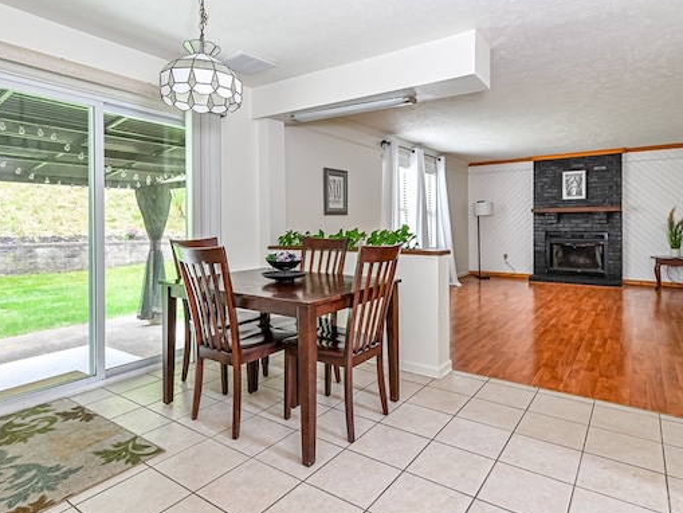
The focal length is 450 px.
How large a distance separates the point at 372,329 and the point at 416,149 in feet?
16.3

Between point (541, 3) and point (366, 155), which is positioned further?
point (366, 155)

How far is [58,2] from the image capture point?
2.55 metres

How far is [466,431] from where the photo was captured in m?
2.42

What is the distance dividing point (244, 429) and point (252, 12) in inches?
96.8

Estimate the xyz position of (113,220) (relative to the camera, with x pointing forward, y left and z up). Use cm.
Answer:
(325, 167, 26)

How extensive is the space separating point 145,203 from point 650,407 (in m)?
3.70

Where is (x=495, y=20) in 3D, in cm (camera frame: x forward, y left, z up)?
(283, -98, 150)

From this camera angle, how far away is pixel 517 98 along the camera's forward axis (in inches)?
181

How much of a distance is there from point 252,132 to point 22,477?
10.3ft

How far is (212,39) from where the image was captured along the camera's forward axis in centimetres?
310

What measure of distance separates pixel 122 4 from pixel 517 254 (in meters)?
8.04

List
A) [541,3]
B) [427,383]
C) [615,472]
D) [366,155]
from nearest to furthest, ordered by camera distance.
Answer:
[615,472] → [541,3] → [427,383] → [366,155]

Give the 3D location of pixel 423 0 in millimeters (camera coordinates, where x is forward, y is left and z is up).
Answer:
(2572, -474, 1482)

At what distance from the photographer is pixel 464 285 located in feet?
26.4

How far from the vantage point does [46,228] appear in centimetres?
292

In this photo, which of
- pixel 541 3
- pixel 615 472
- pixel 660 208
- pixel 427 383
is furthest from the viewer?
pixel 660 208

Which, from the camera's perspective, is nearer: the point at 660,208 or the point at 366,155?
the point at 366,155

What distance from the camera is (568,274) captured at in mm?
8305

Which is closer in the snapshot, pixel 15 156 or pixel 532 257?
pixel 15 156

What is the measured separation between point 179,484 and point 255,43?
280cm

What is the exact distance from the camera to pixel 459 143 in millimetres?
6996

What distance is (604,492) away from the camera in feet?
6.13
